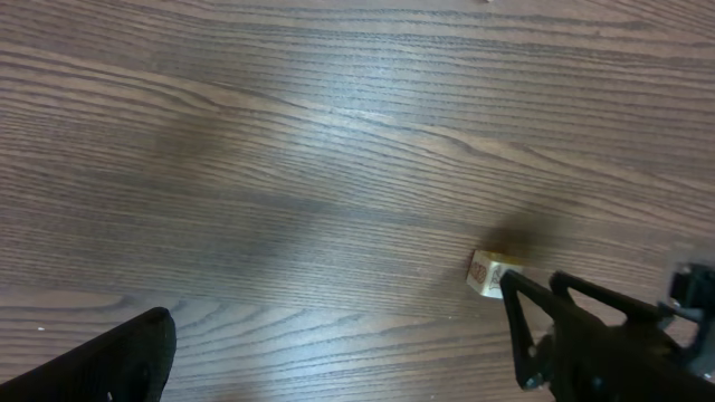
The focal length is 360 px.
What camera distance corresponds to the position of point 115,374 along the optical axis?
0.069 metres

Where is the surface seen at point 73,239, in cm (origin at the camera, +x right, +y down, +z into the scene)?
(-20.0, 2.6, 25.0)

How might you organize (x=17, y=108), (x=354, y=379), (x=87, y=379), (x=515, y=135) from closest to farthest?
(x=87, y=379), (x=17, y=108), (x=515, y=135), (x=354, y=379)

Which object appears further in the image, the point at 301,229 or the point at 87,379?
the point at 301,229

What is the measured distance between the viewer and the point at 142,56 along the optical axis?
0.235m

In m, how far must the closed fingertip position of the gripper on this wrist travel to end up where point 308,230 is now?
0.192

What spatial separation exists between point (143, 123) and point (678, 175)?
465 mm

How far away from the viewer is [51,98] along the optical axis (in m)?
0.230

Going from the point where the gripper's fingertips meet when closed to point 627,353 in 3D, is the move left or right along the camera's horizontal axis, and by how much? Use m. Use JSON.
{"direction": "right", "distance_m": 0.052}

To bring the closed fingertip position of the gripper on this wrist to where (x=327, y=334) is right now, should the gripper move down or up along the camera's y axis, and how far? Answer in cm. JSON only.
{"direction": "down", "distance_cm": 7.8}

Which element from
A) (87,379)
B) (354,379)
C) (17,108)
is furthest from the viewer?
(354,379)

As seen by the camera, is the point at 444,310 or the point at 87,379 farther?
the point at 444,310

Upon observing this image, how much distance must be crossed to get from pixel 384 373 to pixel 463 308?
9.2cm

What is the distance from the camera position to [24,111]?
0.750 ft

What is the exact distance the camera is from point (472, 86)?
11.21 inches

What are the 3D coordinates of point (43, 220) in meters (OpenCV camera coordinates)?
(-0.215, 0.013, 0.244)

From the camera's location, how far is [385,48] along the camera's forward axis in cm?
26.5

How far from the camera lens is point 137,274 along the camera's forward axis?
10.40 inches

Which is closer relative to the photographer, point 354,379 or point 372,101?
point 372,101

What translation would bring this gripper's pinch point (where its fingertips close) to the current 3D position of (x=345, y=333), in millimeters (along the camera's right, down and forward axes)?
(-11, 79, 214)

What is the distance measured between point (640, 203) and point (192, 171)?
39.7cm

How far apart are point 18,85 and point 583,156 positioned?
1.391 ft

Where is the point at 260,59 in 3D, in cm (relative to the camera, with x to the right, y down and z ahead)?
(-6.8, -9.8, 25.0)

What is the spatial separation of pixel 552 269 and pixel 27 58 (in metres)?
0.432

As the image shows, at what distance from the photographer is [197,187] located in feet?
0.851

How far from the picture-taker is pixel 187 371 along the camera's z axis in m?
0.288

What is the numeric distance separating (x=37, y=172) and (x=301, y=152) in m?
0.174
